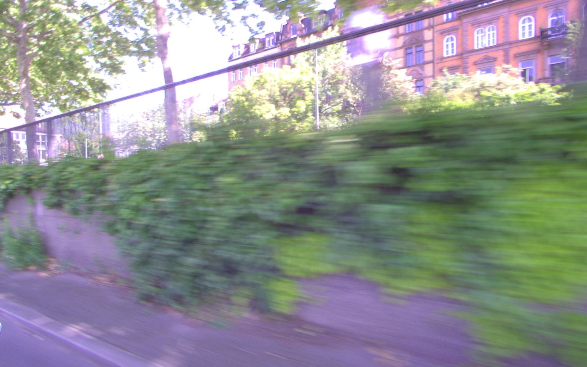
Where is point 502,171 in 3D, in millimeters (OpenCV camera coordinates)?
(1412, -78, 2284)

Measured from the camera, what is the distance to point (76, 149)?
20.8 ft

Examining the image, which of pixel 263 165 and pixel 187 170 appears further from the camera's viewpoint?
pixel 187 170

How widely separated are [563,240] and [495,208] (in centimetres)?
49

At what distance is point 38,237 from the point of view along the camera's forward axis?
6364 millimetres

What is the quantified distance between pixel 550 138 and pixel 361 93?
5.38ft

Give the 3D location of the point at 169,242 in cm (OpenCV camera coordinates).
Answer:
(-136, 63, 387)

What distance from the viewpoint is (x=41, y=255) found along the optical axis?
619 centimetres

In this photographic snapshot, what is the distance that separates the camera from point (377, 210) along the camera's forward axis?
2.47 metres

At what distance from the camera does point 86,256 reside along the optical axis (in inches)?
225

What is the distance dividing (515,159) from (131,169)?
4072 millimetres

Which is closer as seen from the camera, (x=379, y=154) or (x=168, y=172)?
(x=379, y=154)

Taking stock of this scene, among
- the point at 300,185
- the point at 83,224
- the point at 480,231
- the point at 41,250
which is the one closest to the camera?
the point at 480,231

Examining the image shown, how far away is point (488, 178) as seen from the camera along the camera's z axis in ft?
7.25

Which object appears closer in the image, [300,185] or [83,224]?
[300,185]

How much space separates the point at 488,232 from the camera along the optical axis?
2.14m

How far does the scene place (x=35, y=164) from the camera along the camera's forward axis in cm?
634

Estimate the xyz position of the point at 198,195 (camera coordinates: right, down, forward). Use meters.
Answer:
(-0.90, 0.11, 3.32)

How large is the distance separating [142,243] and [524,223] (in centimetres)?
364

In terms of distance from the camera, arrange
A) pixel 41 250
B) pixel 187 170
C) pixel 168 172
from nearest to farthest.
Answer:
pixel 187 170
pixel 168 172
pixel 41 250

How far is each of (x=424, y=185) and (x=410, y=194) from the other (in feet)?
1.03

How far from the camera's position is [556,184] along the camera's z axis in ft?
7.11

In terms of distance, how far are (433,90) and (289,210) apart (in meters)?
1.50
